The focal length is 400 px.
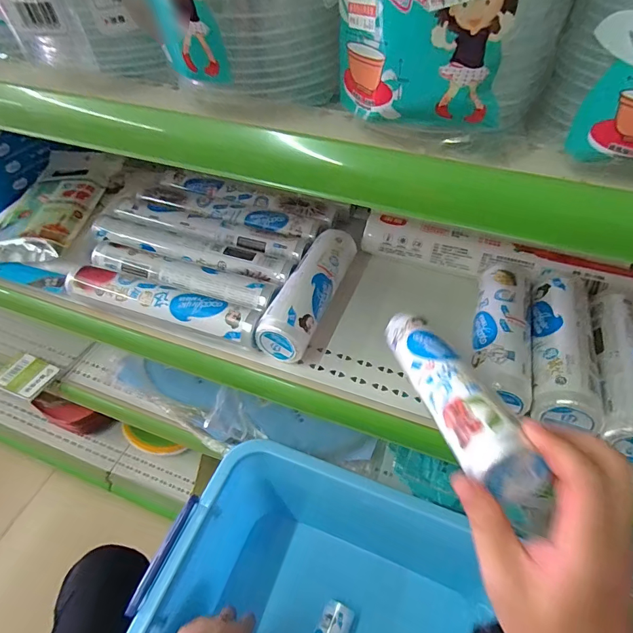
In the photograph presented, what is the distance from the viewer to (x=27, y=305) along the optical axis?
569 millimetres

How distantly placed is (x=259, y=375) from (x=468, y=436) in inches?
10.57

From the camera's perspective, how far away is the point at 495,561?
0.23m

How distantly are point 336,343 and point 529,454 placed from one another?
26.4 centimetres

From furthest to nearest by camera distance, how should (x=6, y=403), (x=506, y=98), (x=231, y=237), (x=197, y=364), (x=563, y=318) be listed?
(x=6, y=403) → (x=231, y=237) → (x=197, y=364) → (x=563, y=318) → (x=506, y=98)

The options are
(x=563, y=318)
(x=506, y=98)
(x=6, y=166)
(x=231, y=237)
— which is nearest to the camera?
(x=506, y=98)

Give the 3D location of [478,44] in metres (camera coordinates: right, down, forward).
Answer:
(0.070, -0.118, 0.174)

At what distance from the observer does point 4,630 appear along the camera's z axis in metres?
1.41

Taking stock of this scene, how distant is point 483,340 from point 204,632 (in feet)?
1.47

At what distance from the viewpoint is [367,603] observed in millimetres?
721

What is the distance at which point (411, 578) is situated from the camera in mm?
726

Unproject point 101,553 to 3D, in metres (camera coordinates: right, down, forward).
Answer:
(-0.328, 0.361, 0.615)

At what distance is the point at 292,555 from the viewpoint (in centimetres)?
75.6

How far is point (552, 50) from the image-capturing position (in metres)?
0.20

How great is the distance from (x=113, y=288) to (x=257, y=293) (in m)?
0.17

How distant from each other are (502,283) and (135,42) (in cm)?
42.9

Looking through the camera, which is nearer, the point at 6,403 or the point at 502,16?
the point at 502,16

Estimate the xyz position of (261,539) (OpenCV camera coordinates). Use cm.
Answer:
(-10.6, 42.5, 76.8)

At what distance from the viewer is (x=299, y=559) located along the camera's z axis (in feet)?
2.48

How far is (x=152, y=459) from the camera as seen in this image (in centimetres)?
105.1

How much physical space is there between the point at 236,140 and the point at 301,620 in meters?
0.80

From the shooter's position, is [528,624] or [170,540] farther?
[170,540]

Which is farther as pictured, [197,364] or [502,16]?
[197,364]
